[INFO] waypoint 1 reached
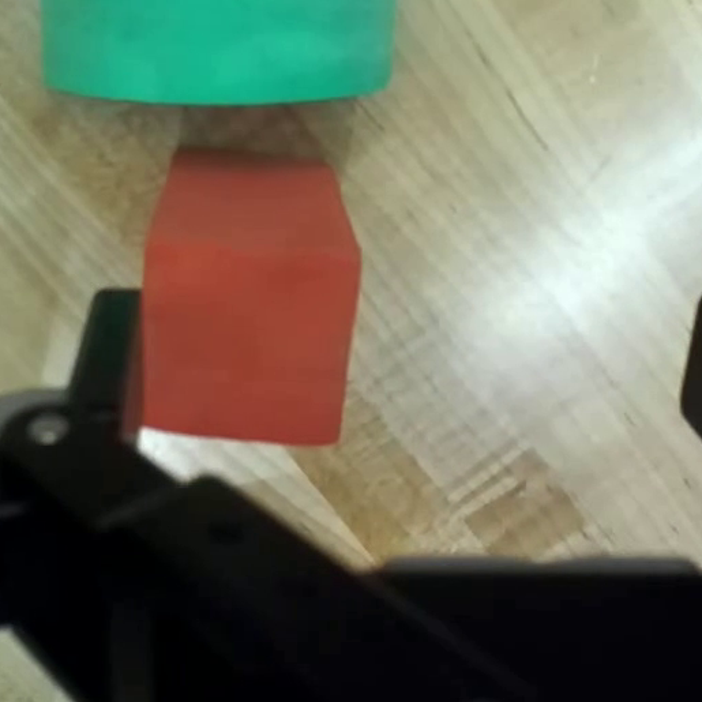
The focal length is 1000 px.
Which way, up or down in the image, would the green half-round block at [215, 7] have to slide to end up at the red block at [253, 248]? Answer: down
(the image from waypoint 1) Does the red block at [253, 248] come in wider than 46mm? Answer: no
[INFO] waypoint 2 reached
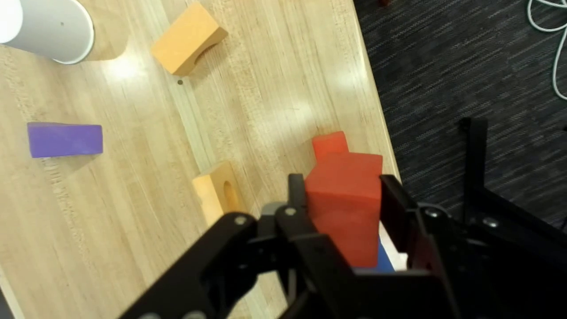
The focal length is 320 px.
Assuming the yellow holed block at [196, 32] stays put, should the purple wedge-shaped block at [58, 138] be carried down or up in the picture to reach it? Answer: up
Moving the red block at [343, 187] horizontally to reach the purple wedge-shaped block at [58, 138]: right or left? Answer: left
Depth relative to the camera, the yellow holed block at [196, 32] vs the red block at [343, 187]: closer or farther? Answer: farther
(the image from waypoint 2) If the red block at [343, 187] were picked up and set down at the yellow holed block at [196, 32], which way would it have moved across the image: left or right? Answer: left
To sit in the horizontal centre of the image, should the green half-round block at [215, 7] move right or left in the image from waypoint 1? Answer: right
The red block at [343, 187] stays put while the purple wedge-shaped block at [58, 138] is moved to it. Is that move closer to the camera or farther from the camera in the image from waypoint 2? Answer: closer
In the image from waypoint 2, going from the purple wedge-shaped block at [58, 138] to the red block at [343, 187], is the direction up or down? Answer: down
